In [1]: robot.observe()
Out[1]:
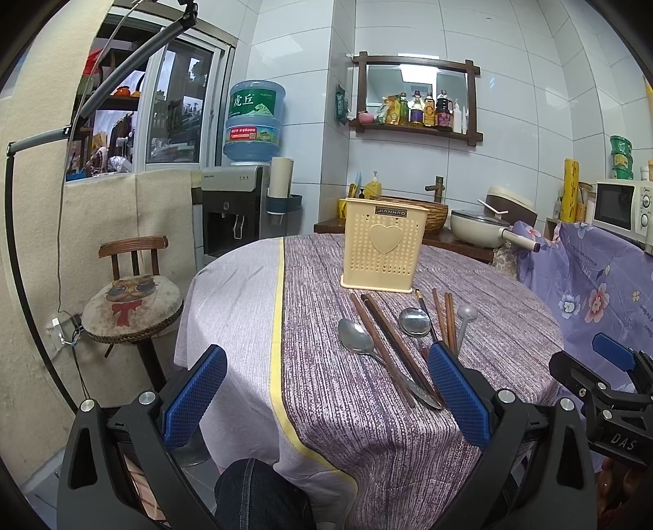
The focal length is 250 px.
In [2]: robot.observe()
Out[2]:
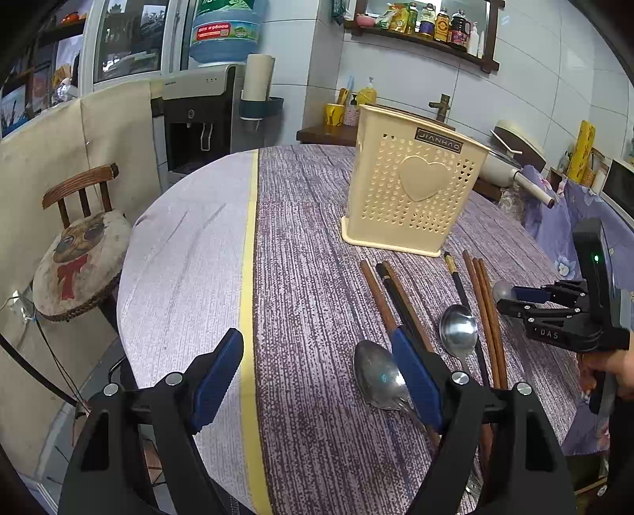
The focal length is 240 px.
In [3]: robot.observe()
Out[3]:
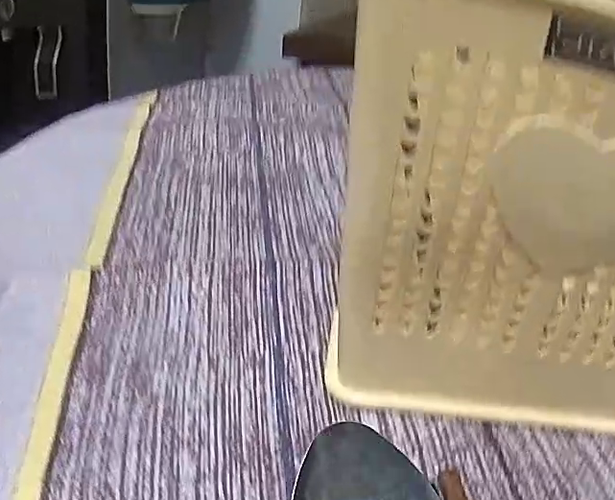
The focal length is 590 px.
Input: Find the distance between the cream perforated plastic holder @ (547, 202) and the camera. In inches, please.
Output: 6.1 in
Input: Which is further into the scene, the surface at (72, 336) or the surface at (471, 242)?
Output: The surface at (72, 336)
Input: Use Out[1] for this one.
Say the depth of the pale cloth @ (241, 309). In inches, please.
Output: 13.4 in
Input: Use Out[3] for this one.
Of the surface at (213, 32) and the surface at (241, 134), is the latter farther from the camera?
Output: No
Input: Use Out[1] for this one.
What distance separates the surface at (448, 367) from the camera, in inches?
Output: 3.4 in
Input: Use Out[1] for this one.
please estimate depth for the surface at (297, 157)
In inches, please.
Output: 42.5 in
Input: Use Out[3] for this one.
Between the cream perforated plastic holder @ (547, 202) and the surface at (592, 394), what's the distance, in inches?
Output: 3.4 in
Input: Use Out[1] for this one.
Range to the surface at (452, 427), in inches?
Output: 6.5 in
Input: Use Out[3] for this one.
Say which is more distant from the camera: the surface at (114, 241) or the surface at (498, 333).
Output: The surface at (114, 241)
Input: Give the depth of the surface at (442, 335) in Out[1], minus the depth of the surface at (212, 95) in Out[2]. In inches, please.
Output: -10.3 in
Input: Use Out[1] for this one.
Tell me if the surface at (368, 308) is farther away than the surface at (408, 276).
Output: No
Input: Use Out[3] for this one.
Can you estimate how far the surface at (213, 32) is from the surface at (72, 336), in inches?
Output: 30.7 in
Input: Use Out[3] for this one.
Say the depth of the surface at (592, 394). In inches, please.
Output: 7.7 in
